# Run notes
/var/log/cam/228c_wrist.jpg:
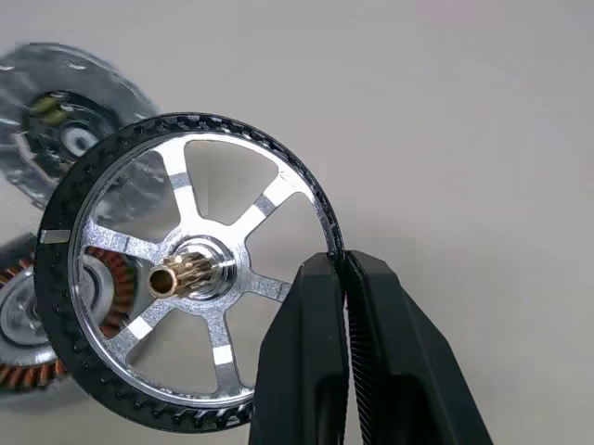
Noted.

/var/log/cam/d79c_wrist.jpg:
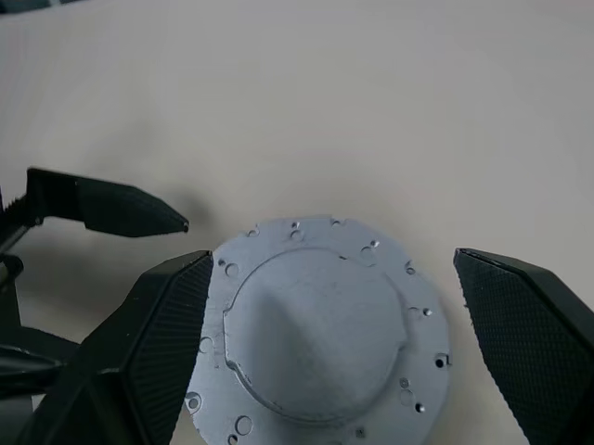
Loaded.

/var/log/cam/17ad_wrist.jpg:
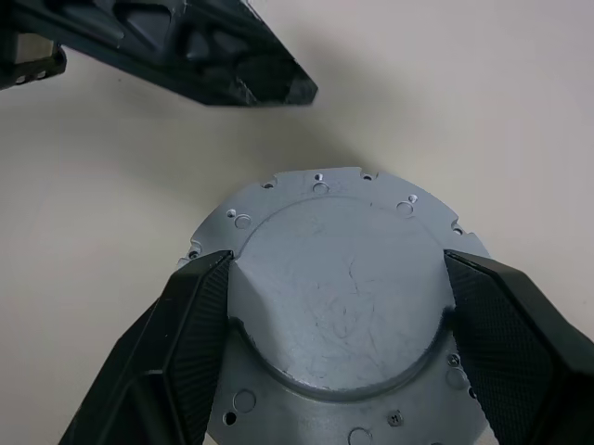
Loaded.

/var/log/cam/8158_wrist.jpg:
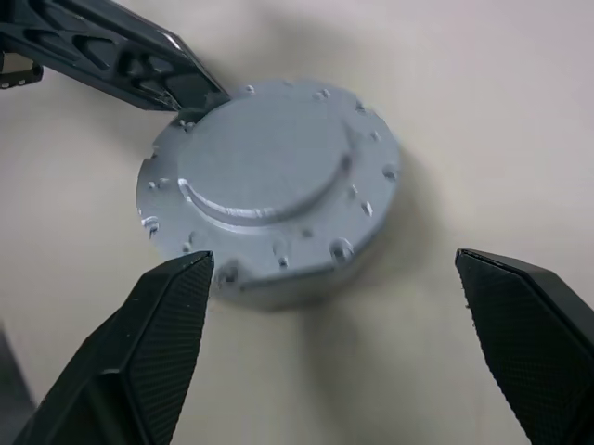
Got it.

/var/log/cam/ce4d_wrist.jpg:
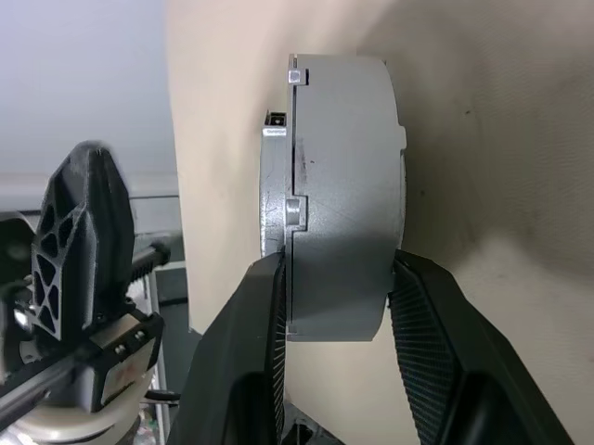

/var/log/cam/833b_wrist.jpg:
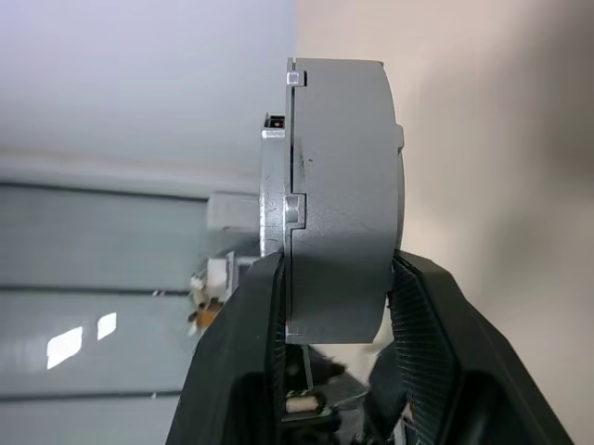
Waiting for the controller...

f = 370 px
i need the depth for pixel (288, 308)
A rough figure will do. Somewhere near 9 cm.
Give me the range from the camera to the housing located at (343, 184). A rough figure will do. It's 9 cm away.
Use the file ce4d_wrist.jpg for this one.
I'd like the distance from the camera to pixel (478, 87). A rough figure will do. I'd estimate 10 cm.
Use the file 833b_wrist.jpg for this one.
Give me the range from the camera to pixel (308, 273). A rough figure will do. The depth is 9 cm.
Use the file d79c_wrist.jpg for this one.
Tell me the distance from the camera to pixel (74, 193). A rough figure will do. That's 17 cm.
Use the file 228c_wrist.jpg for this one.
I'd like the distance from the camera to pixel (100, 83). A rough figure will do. Looks like 16 cm.
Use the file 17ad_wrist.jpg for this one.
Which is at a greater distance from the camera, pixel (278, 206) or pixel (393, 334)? pixel (278, 206)
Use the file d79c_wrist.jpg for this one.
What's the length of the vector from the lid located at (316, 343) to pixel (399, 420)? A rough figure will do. 3 cm or so.
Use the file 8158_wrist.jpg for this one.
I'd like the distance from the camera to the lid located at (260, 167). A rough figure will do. Close to 12 cm.
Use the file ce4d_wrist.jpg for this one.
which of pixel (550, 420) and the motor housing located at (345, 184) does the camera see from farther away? The motor housing located at (345, 184).
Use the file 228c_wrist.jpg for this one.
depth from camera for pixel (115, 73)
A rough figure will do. Looks like 16 cm.
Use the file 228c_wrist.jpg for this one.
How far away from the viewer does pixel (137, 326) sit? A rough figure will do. It's about 11 cm away.
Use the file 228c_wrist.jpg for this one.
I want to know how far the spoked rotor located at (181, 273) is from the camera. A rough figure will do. 9 cm, roughly.
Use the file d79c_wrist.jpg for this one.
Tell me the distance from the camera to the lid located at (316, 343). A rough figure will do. I'd say 11 cm.
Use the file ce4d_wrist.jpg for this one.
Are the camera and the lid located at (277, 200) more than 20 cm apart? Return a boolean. false
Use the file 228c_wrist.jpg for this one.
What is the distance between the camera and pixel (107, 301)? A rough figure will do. Maybe 18 cm.
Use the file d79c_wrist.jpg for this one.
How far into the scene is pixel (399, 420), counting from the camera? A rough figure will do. Around 11 cm.
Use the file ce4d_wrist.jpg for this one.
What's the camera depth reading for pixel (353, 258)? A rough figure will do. 9 cm from the camera.
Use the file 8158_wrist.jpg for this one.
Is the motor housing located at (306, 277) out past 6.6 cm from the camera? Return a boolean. true
